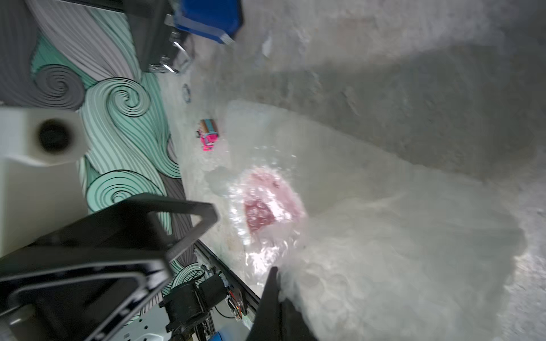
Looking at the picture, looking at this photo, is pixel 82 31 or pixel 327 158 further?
pixel 82 31

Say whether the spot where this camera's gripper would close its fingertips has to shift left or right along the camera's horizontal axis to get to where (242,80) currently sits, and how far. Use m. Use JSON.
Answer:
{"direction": "left", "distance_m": 0.046}

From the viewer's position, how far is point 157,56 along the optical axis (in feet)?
1.372

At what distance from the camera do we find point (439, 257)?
12.5cm

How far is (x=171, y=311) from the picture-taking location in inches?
16.67

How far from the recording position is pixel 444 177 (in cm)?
11.9

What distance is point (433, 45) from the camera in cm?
11.2

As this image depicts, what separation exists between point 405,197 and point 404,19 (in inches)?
4.23

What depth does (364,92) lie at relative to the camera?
14.5 cm

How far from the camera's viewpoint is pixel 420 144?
0.126 metres

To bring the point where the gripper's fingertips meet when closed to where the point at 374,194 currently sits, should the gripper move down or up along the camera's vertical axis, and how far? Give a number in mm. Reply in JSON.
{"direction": "up", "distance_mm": 32}

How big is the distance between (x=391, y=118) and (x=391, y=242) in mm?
86

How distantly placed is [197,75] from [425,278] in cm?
40.9

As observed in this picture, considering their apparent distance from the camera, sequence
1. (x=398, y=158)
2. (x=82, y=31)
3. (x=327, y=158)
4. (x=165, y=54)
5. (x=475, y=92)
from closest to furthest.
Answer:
(x=475, y=92)
(x=398, y=158)
(x=327, y=158)
(x=165, y=54)
(x=82, y=31)

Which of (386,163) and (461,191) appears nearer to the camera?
(461,191)

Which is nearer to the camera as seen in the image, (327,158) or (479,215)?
(479,215)

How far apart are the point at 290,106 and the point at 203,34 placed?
0.509 ft

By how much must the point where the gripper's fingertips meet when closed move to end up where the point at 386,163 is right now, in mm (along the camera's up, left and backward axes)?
(54, -80, -46)

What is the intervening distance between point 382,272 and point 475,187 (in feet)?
0.280

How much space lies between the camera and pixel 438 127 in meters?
0.118

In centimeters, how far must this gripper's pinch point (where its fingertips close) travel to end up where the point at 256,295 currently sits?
34.7

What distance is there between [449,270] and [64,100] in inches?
33.76

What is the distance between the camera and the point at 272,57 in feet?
0.675

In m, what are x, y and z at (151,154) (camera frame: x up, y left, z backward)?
(0.048, 0.446, -0.681)

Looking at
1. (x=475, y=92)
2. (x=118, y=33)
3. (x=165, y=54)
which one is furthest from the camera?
(x=118, y=33)

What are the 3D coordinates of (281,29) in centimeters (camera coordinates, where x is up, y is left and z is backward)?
(12.9, -0.5, -19.0)

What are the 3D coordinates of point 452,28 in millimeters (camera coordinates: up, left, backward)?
(72, -97, -105)
